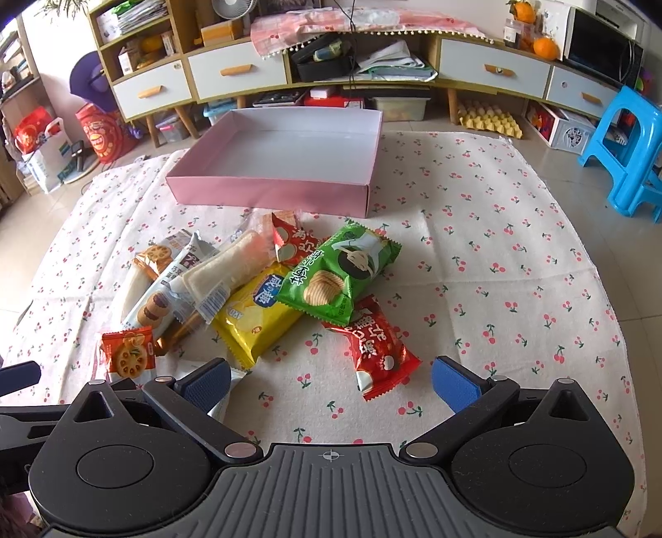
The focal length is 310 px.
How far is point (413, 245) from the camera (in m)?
0.303
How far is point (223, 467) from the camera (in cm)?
5.1
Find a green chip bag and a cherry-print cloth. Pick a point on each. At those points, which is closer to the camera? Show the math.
Green chip bag: pixel (325, 284), depth ≈ 22.3 cm
Cherry-print cloth: pixel (492, 282), depth ≈ 27.0 cm
Compare the depths: 22.3 < 27.0
Closer to the camera: green chip bag
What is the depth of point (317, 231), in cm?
32.3
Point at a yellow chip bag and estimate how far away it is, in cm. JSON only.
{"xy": [251, 320], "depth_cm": 24.2}
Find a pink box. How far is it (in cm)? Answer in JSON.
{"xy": [274, 157], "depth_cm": 41.0}
